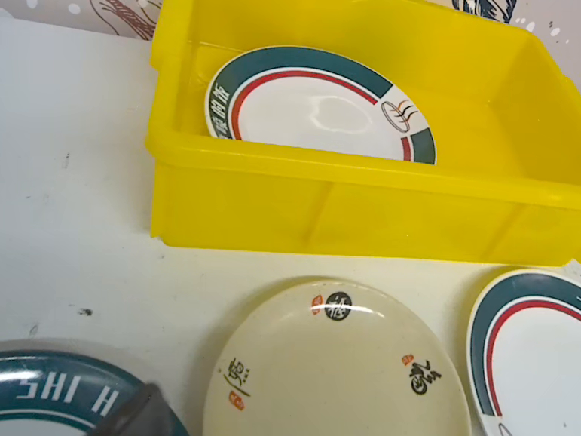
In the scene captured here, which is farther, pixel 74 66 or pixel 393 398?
pixel 74 66

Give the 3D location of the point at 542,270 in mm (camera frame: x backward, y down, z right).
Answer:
(-429, 46, 224)

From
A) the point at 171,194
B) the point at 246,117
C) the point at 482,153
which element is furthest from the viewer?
the point at 482,153

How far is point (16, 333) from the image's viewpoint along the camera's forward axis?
0.32 metres

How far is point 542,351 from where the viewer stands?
368 mm

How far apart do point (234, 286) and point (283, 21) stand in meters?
0.25

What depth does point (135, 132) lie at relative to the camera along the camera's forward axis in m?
0.42

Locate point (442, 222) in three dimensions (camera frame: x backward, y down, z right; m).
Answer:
(-0.361, 0.003, 0.111)

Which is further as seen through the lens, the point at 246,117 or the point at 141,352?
the point at 246,117

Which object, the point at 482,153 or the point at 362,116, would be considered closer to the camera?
the point at 362,116

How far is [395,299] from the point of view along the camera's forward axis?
0.36 meters

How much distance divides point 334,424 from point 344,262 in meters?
0.11

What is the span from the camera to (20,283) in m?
0.34

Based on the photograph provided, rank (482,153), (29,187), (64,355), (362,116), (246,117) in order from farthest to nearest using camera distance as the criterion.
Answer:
(482,153), (362,116), (246,117), (29,187), (64,355)

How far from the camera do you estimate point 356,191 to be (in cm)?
32.9

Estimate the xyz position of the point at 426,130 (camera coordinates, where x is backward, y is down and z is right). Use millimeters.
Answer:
(-457, -76, 127)

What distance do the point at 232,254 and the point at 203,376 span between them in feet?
0.26

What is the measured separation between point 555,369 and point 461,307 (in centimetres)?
7.9

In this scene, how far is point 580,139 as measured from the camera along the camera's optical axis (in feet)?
1.36

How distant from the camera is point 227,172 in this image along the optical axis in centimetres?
30.9

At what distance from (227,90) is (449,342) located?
255mm

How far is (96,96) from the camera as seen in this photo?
1.441 feet

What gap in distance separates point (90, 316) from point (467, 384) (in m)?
0.23
